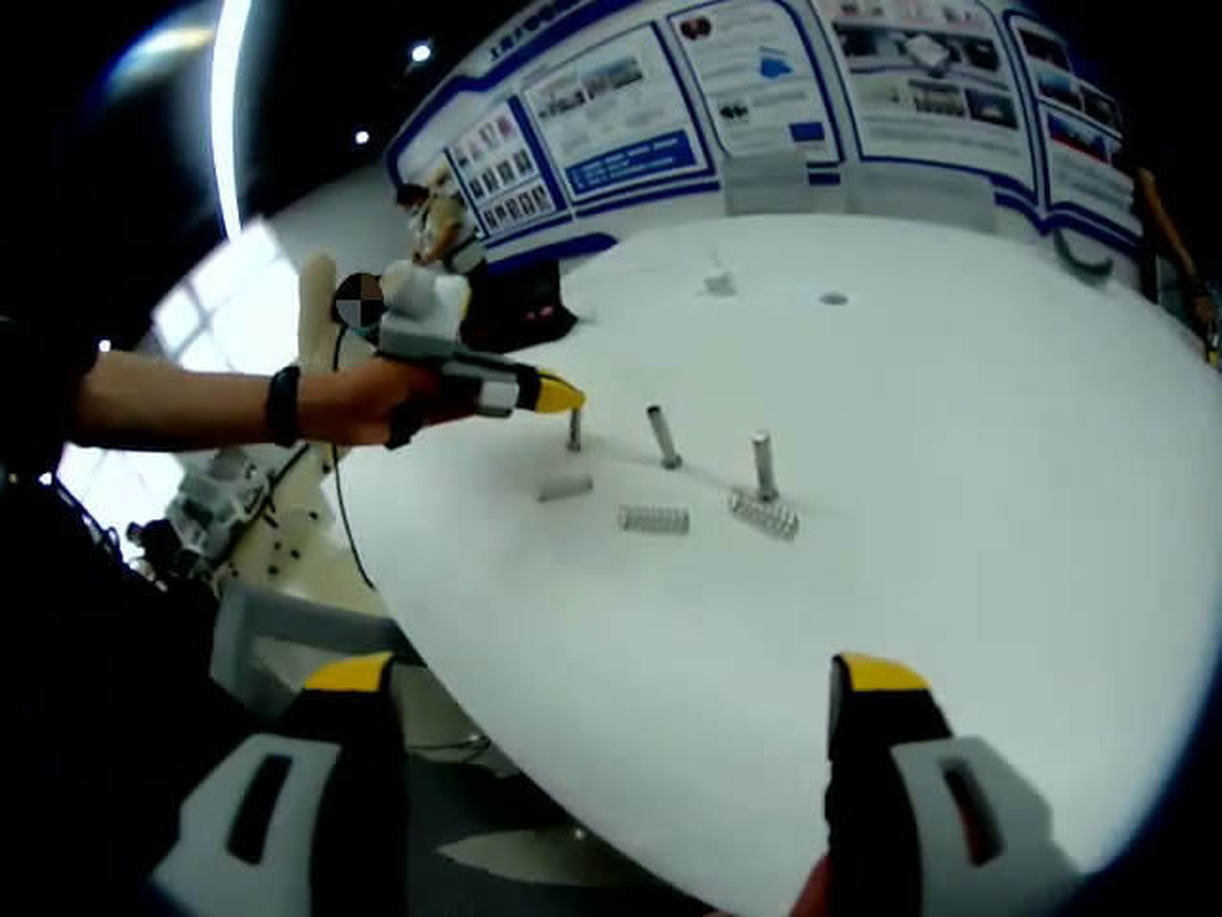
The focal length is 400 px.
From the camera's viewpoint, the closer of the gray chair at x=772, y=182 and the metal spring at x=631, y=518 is the metal spring.
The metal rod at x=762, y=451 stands 5 centimetres high.
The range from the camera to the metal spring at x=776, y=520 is 26 centimetres.
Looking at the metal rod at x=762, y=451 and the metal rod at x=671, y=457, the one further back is the metal rod at x=671, y=457.
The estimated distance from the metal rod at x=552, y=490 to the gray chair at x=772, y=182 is 192 centimetres.
